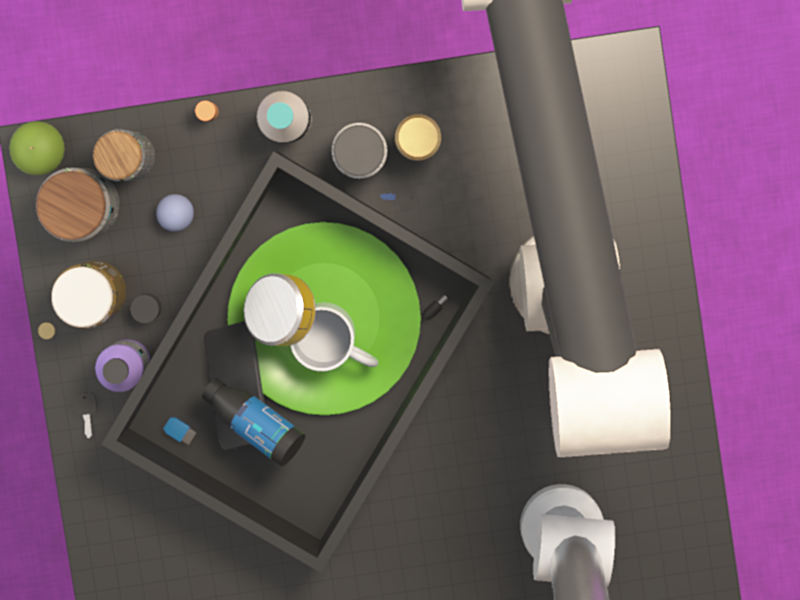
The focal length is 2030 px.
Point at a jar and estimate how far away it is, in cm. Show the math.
Position in the image: (88, 294)
Edge pixels: (75, 266), (102, 321)
Span in the image = sqrt((102 - 75)^2 + (321 - 266)^2) = 61 px
Physical span ≈ 7.2 cm
Depth = focal length * physical span / span in the image = 2030 * 7.2 / 61 = 239.6 cm
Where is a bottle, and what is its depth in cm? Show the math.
Position in the image: (284, 117)
Edge pixels: (265, 98), (303, 136)
Span in the image = sqrt((303 - 265)^2 + (136 - 98)^2) = 54 px
Physical span ≈ 6.3 cm
Depth = focal length * physical span / span in the image = 2030 * 6.3 / 54 = 236.8 cm
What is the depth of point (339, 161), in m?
2.366
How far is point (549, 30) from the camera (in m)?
2.024
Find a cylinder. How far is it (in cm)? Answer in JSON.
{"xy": [206, 111], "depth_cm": 243.2}
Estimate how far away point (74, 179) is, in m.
2.376
